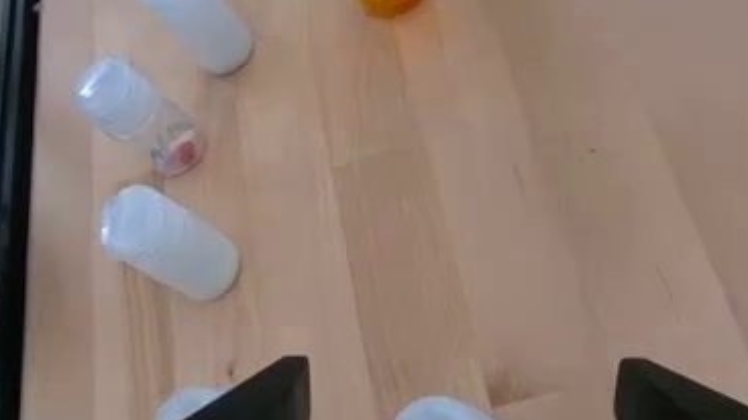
[request] What's the horizontal offset of the vial at (123, 105) from the tool tip in this view? Answer in a sentence.
[reply] To line the gripper up with the vial at (123, 105), it needs to move 14.3 centimeters left.
[request] Need the vertical delta between the gripper's pointing axis and the vial at (123, 105) in tool coordinates. Answer in a sentence.
[reply] The gripper's vertical error to the vial at (123, 105), expressed in its own frame, is 2.0 centimeters up.
[request] depth from camera for the vial at (123, 105)
Tell me briefly.
[reply] The camera depth at the vial at (123, 105) is 30.4 centimeters.
